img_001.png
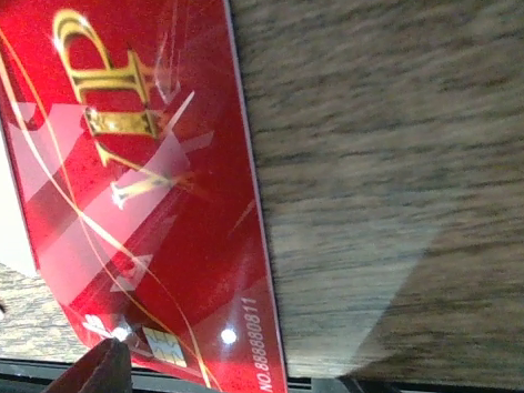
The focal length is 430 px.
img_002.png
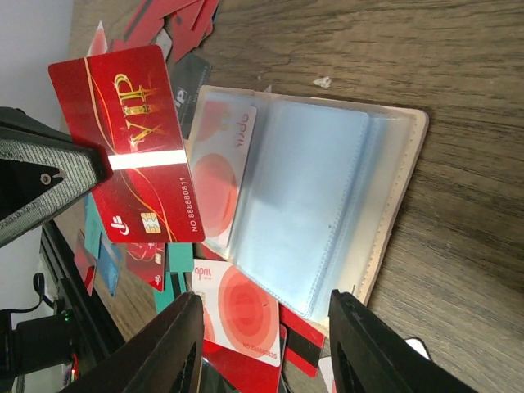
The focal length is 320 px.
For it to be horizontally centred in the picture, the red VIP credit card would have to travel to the right.
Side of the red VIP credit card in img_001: left.
